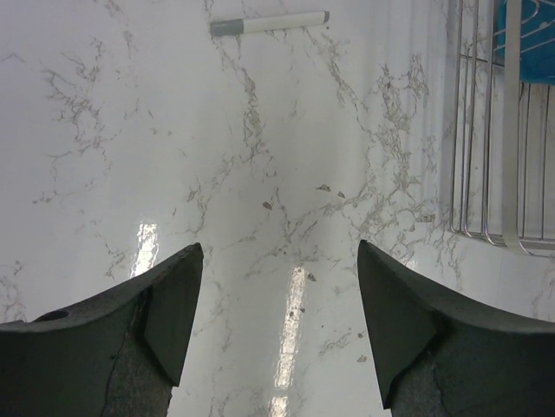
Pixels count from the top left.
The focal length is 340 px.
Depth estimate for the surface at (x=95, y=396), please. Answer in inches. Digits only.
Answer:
2.7
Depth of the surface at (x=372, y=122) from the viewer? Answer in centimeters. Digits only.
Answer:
36.7
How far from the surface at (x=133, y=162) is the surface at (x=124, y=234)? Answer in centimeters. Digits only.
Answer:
6.4
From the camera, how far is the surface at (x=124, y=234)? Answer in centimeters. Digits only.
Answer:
30.1
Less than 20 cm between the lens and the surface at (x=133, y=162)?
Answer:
no
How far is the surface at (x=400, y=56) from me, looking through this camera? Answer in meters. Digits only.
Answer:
0.379
